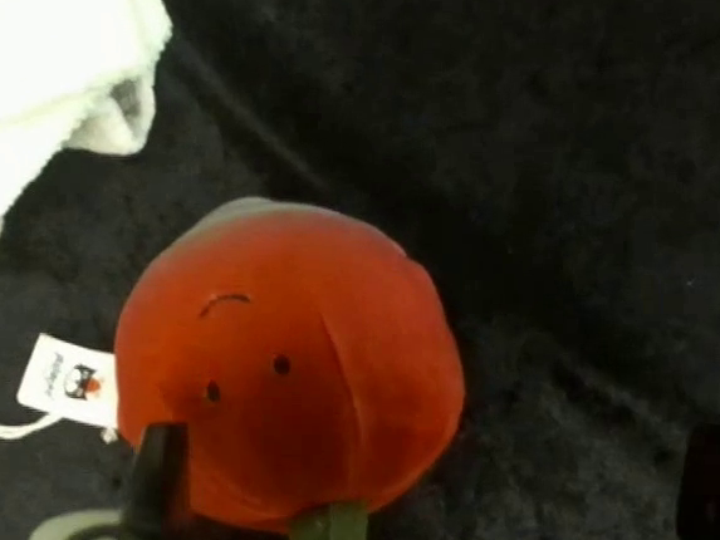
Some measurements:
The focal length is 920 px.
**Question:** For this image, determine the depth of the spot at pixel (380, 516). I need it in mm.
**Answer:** 268 mm or so.

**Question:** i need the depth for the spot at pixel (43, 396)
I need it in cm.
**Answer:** About 24.3 cm from the camera.

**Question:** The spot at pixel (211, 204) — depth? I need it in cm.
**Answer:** Roughly 24.1 cm from the viewpoint.

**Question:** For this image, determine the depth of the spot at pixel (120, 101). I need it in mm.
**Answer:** It's about 211 mm away.

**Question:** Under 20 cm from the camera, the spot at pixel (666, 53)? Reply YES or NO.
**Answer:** NO.

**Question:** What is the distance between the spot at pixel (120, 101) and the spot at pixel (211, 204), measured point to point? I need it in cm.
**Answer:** About 4.0 cm.

